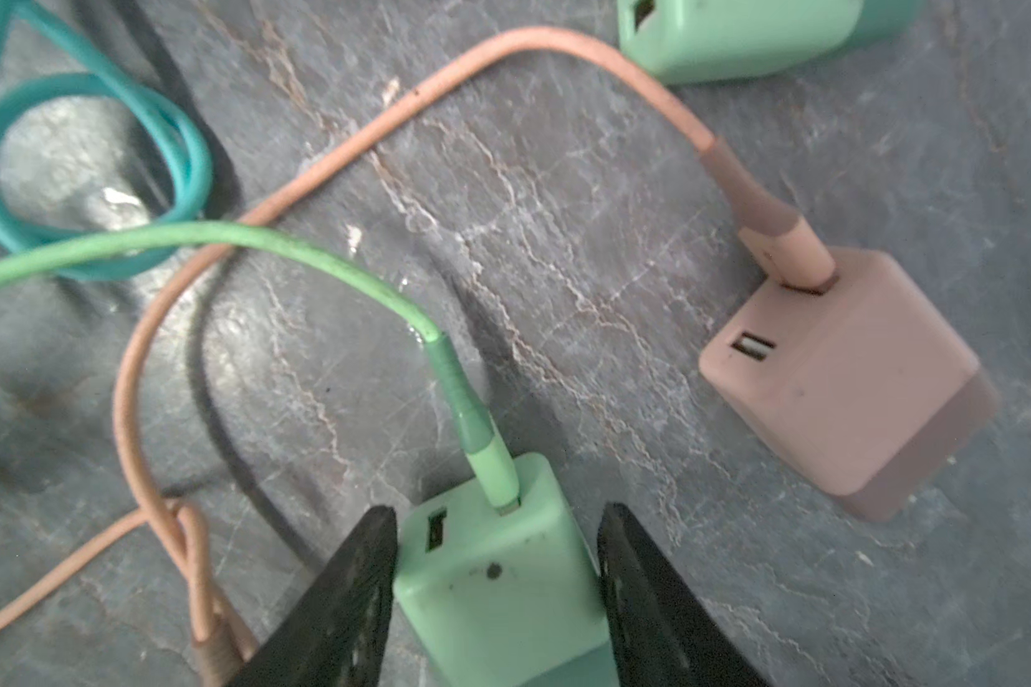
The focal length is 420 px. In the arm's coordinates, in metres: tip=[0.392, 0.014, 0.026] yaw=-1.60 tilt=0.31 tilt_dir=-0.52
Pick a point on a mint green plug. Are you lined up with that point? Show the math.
Mint green plug: pixel (494, 585)
Going straight down, the gripper lands at: (501, 540)
Error right in the picture ≈ -0.004 m
Error up in the picture ≈ 0.003 m
Picture right, in the arm's axes = (cos(yaw), sin(yaw)) = (cos(-1.60), sin(-1.60)) = (-0.029, -1.000)
Picture up, in the arm's axes = (-sin(yaw), cos(yaw)) = (1.000, -0.029)
Move = error right × picture right + error up × picture up = -0.004 × (-0.029, -1.000) + 0.003 × (1.000, -0.029) = (0.003, 0.004) m
New position = tip + move = (0.392, 0.014) + (0.003, 0.004) = (0.395, 0.018) m
Length of the move = √(0.003² + 0.004²) = 0.005 m
Lined up (within 0.02 m)? 0.005 < 0.02, so yes
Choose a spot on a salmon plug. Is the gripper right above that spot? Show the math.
Salmon plug: pixel (843, 386)
Going straight down, the gripper lands at: (501, 540)
Error right in the picture ≈ 0.071 m
Error up in the picture ≈ 0.035 m
Picture right, in the arm's axes = (cos(yaw), sin(yaw)) = (cos(-1.60), sin(-1.60)) = (-0.029, -1.000)
Picture up, in the arm's axes = (-sin(yaw), cos(yaw)) = (1.000, -0.029)
Move = error right × picture right + error up × picture up = 0.071 × (-0.029, -1.000) + 0.035 × (1.000, -0.029) = (0.033, -0.072) m
New position = tip + move = (0.392, 0.014) + (0.033, -0.072) = (0.425, -0.058) m
Length of the move = √(0.033² + (-0.072)²) = 0.079 m
Lined up (within 0.02 m)? 0.079 ≥ 0.02, so no
